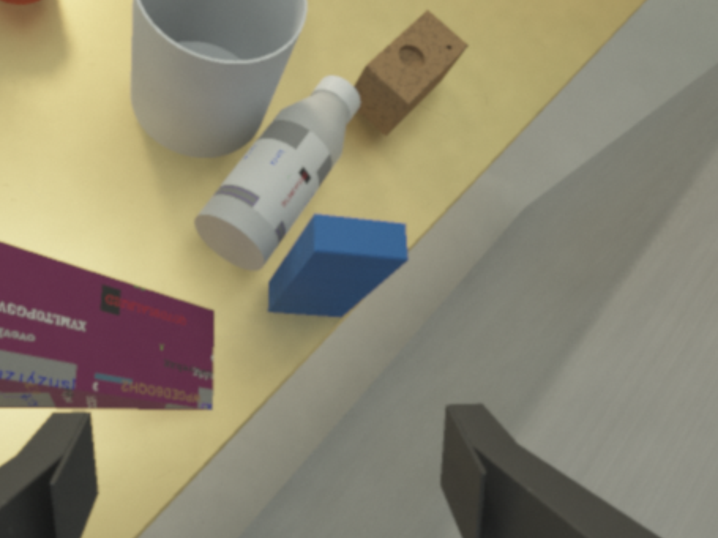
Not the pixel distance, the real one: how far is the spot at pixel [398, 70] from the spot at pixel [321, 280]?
17 cm.

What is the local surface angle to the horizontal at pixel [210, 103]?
89°.

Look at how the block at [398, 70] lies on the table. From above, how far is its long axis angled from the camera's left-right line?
52°.

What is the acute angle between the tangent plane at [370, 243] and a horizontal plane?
0°.

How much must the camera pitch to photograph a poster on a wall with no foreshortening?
62°.

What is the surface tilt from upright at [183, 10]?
1°.

